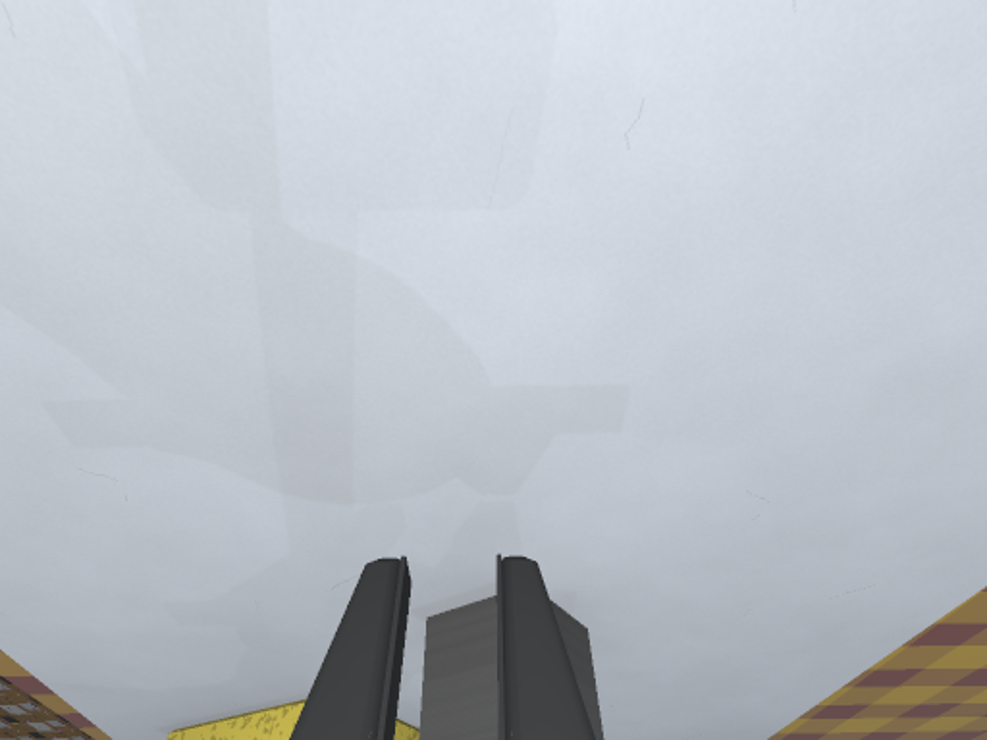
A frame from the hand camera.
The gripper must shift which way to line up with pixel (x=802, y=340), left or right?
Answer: Confirmed: right.
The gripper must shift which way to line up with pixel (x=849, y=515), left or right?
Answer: Confirmed: right.
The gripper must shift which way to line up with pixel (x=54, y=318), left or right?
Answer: Confirmed: left.
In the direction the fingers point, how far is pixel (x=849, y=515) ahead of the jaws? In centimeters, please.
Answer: Approx. 2.2 cm.
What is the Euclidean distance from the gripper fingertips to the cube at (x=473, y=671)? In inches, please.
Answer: Approximately 2.3 in.
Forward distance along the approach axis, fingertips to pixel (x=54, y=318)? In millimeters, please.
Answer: 16 mm more.
